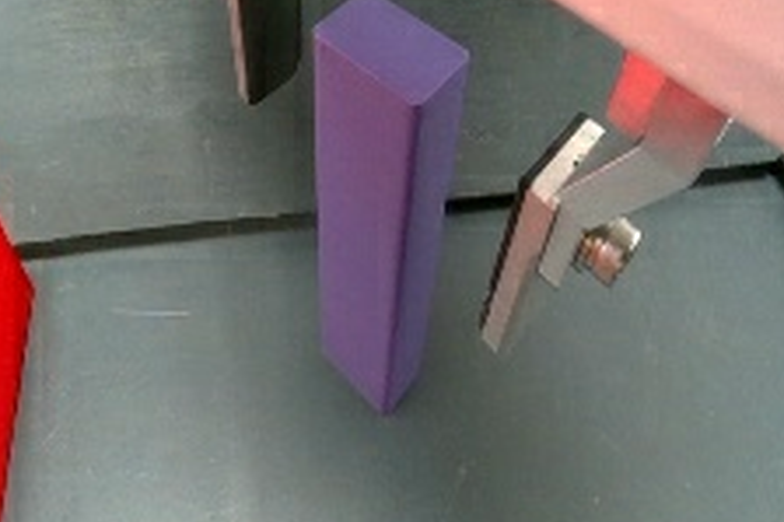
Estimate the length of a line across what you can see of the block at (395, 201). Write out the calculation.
Real span ≈ 3.4 cm
Opposite edges: (320, 201), (442, 201)
Apparent span = 442 − 320 = 122 px
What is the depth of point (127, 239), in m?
0.228
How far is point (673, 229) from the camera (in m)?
0.237
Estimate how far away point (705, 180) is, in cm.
25.1
